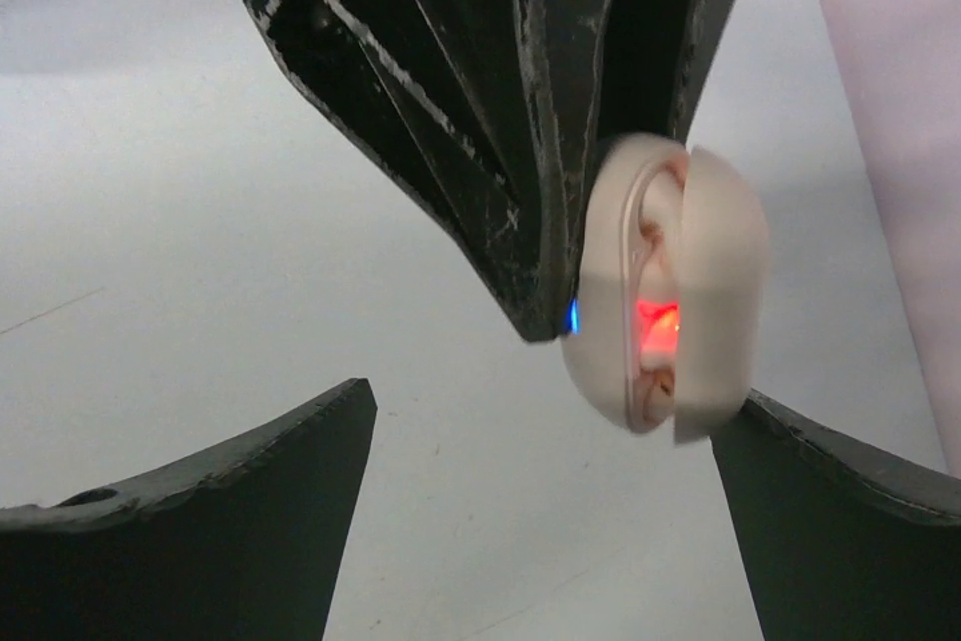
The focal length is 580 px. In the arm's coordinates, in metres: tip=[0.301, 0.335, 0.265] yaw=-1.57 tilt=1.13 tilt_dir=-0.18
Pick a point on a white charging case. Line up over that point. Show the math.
White charging case: at (660, 339)
Where the gripper would land: (539, 389)
Gap right in the image ≈ 0.007 m
Gap up in the image ≈ 0.005 m
Image right, in the arm's axes = (cos(yaw), sin(yaw)) = (cos(-1.57), sin(-1.57)) = (0.001, -1.000)
Image up, in the arm's axes = (-sin(yaw), cos(yaw)) = (1.000, 0.001)
Move = gap right × image right + gap up × image up = 0.007 × (0.001, -1.000) + 0.005 × (1.000, 0.001) = (0.005, -0.007) m
Goal = tip + move = (0.301, 0.335) + (0.005, -0.007) = (0.306, 0.328) m
Distance to move = √(0.005² + (-0.007)²) = 0.009 m
Lined up before moving (within 0.02 m)? 0.009 < 0.02, so yes
